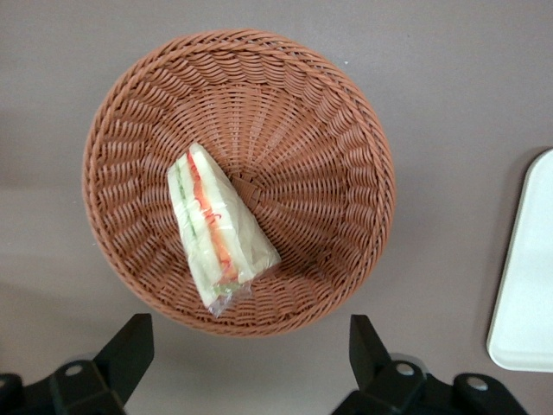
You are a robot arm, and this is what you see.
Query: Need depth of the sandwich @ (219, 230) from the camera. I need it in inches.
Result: about 10.8 in
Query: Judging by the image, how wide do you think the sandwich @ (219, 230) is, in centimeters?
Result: about 6.6 cm
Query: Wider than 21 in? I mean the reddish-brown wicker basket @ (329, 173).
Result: no
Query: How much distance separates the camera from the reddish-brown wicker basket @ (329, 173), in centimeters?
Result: about 34.0 cm
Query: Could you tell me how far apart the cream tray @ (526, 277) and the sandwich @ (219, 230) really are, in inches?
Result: about 13.8 in
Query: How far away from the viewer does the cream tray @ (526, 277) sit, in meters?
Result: about 0.377 m
